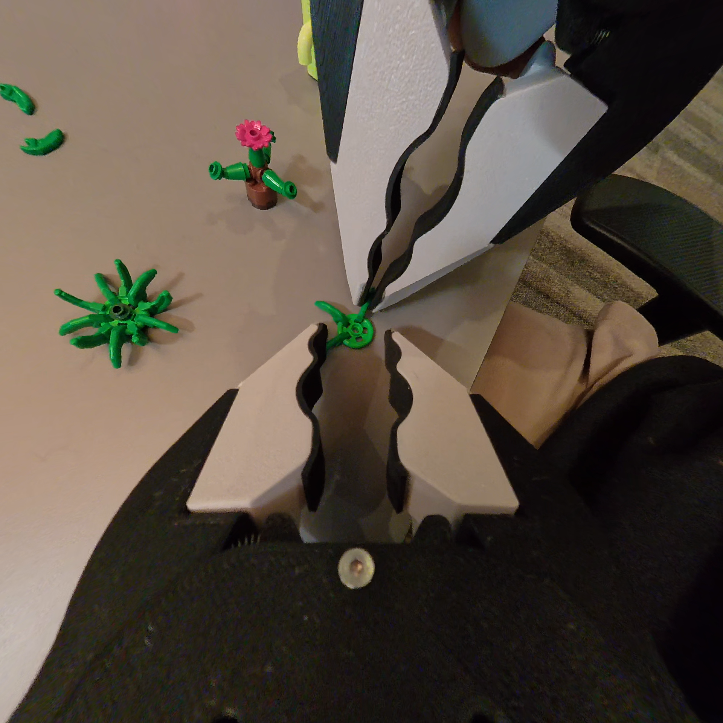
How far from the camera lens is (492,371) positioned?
0.213m

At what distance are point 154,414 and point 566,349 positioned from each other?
0.281m

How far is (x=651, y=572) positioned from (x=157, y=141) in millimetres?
296

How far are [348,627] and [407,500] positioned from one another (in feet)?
0.110

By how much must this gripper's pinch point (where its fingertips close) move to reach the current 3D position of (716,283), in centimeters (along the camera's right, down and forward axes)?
(29.6, -5.1, 10.0)

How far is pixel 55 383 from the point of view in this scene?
0.125m

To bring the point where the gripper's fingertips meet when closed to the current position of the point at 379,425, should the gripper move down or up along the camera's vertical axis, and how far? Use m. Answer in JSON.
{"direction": "down", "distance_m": 0.045}

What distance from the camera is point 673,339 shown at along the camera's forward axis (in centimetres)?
32.8

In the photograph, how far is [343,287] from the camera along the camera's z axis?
163 millimetres

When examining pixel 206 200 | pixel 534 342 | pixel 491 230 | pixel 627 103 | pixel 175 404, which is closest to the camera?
pixel 627 103

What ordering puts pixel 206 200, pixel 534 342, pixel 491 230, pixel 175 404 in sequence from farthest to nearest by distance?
pixel 534 342
pixel 206 200
pixel 175 404
pixel 491 230

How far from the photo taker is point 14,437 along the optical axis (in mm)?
118

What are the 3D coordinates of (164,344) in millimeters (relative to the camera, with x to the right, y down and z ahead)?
(-89, -8, 138)

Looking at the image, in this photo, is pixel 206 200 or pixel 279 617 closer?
pixel 279 617

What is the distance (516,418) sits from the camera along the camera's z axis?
20.2cm

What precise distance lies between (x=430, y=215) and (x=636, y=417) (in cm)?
15.8

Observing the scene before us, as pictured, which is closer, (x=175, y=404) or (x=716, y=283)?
(x=175, y=404)

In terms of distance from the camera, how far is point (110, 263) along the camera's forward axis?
5.59 inches

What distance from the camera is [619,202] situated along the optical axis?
0.256 meters

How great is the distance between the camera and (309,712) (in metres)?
0.037

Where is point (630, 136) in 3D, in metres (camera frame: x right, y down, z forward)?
(0.066, -0.055, 0.074)

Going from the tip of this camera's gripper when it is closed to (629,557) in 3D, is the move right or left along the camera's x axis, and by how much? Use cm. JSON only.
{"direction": "right", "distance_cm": 10.2}

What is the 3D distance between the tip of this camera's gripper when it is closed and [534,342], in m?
0.160

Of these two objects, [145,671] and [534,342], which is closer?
[145,671]

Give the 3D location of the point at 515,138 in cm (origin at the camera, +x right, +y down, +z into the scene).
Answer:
(4.1, -5.9, 8.0)

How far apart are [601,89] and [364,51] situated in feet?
0.187

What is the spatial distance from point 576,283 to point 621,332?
3.590 feet
